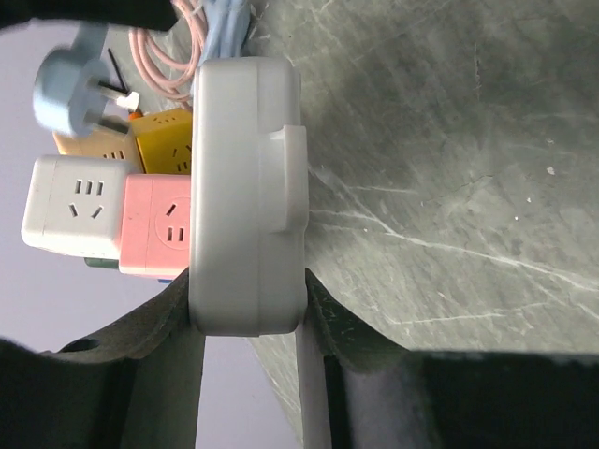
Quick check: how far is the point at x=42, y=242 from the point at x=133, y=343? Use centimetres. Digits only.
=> 18.9
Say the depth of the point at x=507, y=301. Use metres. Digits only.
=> 0.197
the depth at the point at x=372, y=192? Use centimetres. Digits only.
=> 24.6
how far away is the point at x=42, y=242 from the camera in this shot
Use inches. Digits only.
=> 8.8
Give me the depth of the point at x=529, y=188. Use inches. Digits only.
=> 6.5
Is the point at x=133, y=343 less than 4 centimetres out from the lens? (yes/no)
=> no
